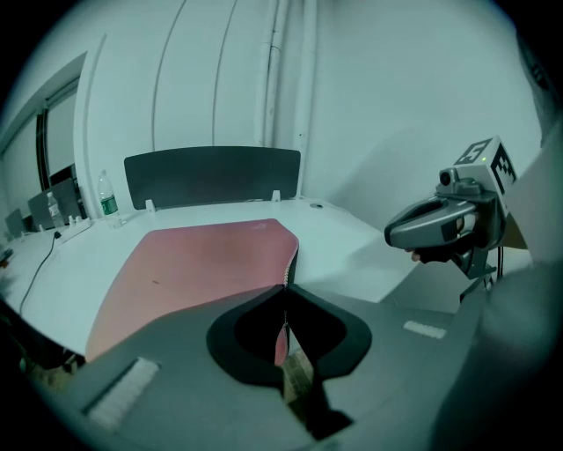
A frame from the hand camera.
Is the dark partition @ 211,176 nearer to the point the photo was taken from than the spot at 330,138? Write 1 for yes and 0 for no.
1
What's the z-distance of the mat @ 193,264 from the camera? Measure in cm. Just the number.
24.8
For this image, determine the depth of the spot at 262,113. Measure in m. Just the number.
0.483
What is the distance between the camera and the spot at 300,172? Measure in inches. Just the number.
25.8
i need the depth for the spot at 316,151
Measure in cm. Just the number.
71.7
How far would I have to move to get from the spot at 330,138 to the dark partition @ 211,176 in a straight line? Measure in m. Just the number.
0.653
